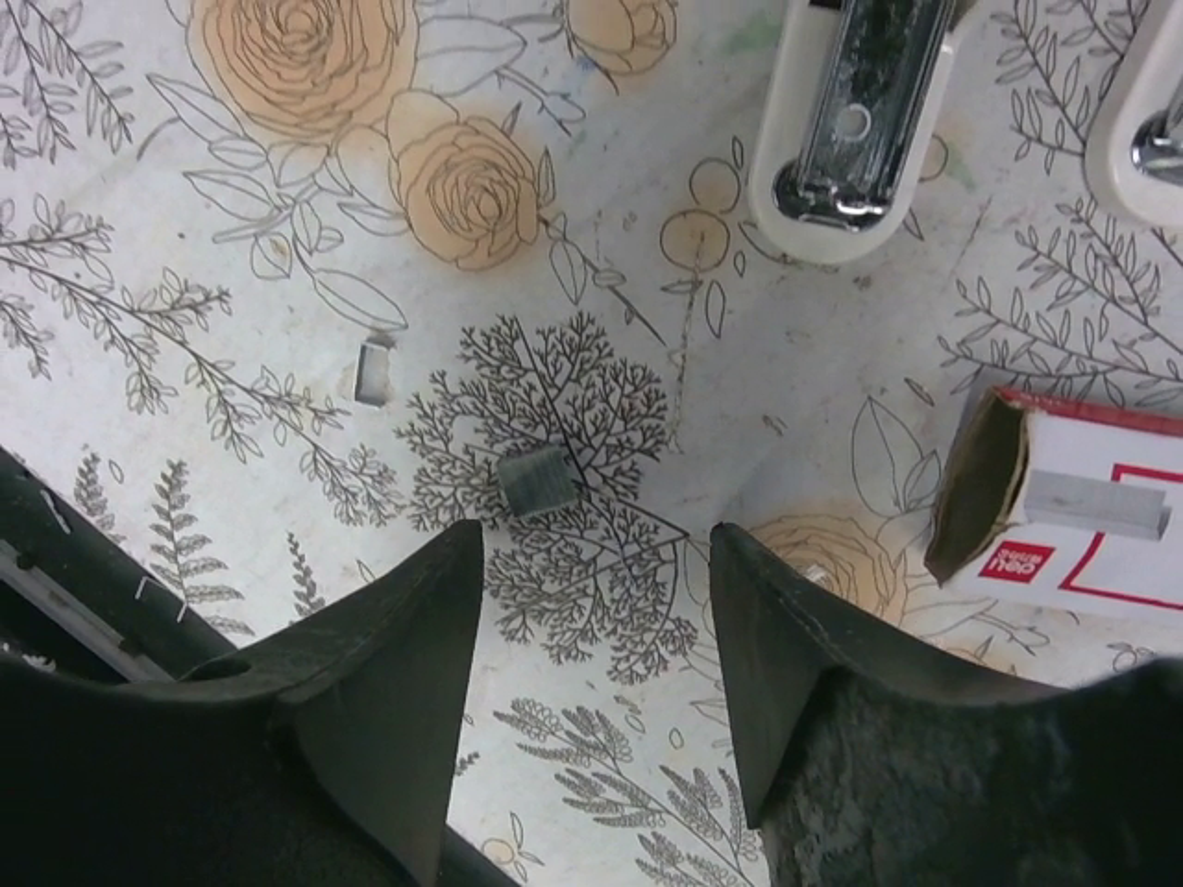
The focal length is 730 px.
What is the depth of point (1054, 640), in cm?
15.3
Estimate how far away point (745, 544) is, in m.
0.129
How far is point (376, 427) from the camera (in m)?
0.150
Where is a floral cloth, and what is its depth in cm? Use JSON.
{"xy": [256, 189], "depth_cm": 13.7}
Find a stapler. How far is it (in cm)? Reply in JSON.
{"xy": [864, 65], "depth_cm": 11.2}
